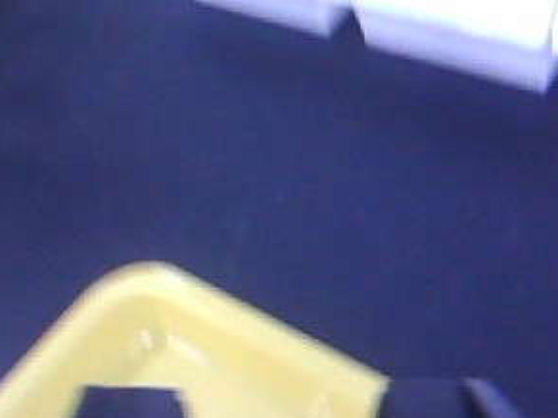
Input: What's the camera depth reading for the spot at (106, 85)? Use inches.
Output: Roughly 26.4 in.
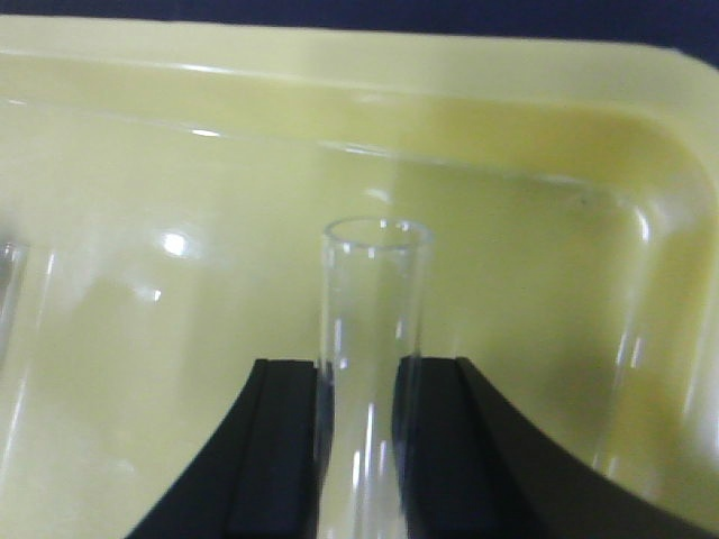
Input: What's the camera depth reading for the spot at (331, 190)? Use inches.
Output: Roughly 6.9 in.
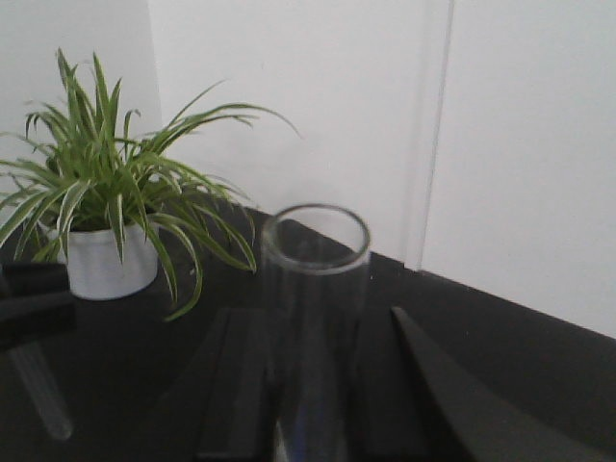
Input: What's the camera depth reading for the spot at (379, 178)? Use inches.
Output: Roughly 34.0 in.
